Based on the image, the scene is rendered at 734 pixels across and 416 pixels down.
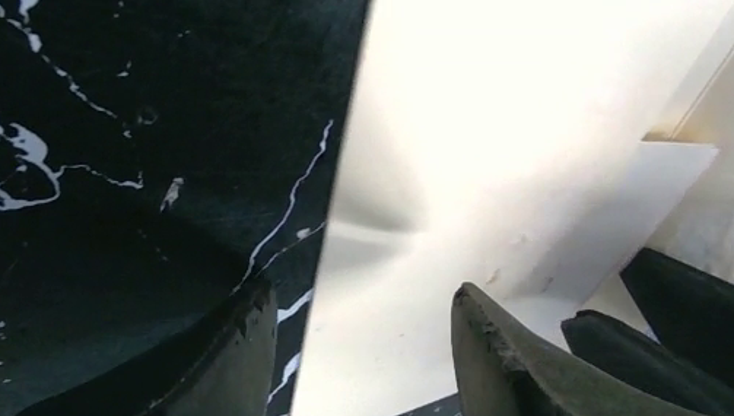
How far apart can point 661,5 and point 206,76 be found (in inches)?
4.11

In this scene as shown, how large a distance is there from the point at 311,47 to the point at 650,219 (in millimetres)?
166

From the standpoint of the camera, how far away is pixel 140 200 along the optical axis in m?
0.108

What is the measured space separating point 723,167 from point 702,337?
0.184ft

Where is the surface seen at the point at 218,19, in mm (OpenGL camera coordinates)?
(-21, 27, -91)

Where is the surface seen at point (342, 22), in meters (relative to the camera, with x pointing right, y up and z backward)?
(-0.004, 0.030, -0.102)

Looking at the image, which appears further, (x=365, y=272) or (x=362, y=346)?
(x=362, y=346)

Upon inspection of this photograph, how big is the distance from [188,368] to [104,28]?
47 mm

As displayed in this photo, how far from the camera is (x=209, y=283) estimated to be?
13.7 centimetres

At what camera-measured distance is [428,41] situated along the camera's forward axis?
0.114m

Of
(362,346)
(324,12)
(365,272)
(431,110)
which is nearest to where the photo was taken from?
(324,12)

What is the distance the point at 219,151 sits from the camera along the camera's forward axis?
10.9 cm

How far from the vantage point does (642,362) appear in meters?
0.178

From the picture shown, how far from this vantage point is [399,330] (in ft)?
0.683

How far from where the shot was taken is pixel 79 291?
0.117 metres

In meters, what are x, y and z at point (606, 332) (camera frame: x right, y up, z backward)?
(0.071, -0.037, -0.186)

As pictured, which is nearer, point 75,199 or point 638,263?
point 75,199

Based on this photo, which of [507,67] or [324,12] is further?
[507,67]

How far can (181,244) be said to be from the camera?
12.2 cm

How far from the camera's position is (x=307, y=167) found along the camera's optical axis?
0.125 m

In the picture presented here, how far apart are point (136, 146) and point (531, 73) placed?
8.3 centimetres

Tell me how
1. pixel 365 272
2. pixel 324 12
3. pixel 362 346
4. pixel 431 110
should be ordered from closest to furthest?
pixel 324 12 → pixel 431 110 → pixel 365 272 → pixel 362 346

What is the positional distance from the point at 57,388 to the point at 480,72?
11.2cm
